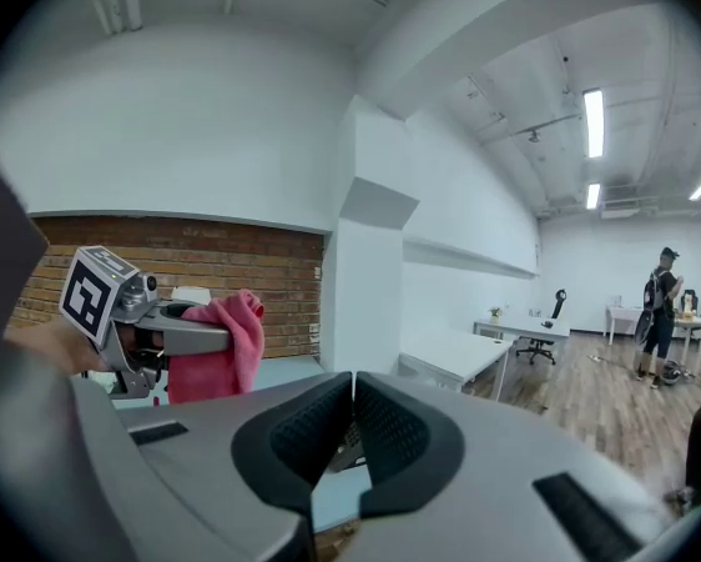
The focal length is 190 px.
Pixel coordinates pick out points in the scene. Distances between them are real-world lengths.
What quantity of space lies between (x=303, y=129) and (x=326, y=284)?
813 millimetres

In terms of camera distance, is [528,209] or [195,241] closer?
[195,241]

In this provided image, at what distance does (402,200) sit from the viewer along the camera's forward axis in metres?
0.863

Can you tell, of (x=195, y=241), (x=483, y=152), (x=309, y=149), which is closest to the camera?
(x=195, y=241)

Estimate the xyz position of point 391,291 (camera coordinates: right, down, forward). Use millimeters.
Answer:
(218, 58, 997)

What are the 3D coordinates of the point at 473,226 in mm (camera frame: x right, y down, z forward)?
(1131, -499, 1500)

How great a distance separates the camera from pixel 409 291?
1312 millimetres

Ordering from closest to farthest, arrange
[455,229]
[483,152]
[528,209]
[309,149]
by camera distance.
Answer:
[309,149], [455,229], [483,152], [528,209]

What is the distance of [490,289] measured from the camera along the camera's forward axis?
198.9 cm

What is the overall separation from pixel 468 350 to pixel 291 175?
136.5 centimetres

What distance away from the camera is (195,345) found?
15.4cm

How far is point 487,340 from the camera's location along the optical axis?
1157mm

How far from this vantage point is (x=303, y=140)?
31.32 inches

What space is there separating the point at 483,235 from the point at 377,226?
4.448ft

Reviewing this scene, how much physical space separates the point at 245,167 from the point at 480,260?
221.4 cm

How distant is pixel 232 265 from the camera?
0.796 metres

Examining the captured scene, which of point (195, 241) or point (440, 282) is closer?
point (195, 241)

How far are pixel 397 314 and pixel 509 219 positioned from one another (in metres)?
2.445

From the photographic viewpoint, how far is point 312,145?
0.819 metres

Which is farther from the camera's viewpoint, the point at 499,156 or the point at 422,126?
the point at 499,156

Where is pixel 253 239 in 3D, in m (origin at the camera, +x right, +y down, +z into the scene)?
(-0.464, -0.198, 0.839)

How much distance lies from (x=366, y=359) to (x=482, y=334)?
1.542 meters

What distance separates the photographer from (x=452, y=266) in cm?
156.8
